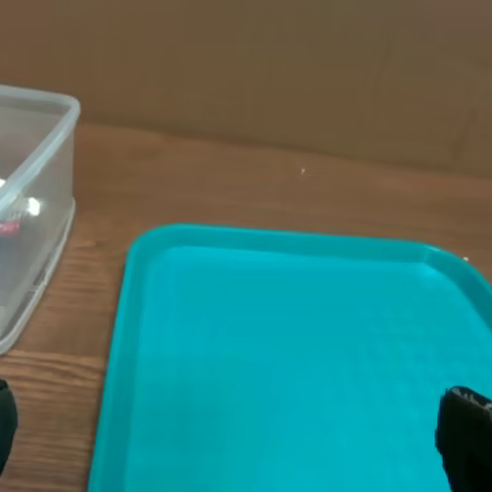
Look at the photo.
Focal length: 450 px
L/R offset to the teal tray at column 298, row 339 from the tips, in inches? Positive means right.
2.0

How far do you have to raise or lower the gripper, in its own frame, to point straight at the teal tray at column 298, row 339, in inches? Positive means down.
4.9

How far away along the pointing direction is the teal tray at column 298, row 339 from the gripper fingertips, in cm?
18.4

